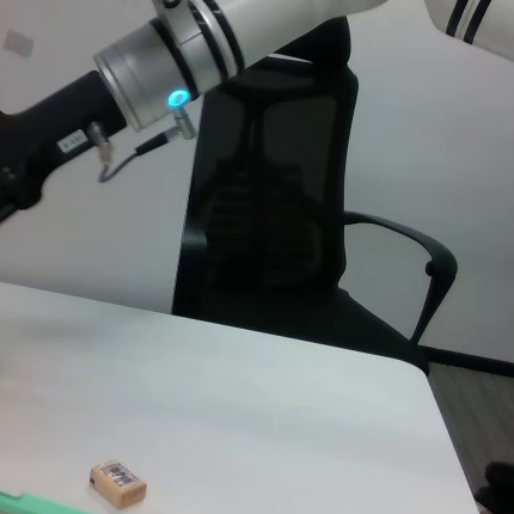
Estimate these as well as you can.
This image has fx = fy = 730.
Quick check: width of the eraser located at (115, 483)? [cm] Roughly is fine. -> 2
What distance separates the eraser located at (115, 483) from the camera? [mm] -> 456
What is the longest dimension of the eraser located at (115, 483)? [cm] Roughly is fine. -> 3
